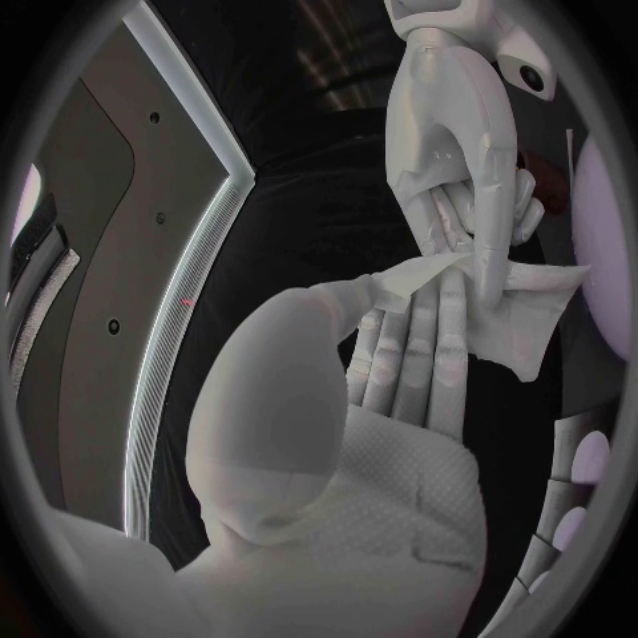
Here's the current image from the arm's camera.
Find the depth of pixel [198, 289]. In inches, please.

~45.5 inches.

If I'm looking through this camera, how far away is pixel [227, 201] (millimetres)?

~1279 millimetres.

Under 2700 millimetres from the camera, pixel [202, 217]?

Yes.

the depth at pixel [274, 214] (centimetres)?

~111.0 centimetres.

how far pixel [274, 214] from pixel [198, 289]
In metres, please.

~0.712 metres.

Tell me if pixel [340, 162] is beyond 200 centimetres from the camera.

No.

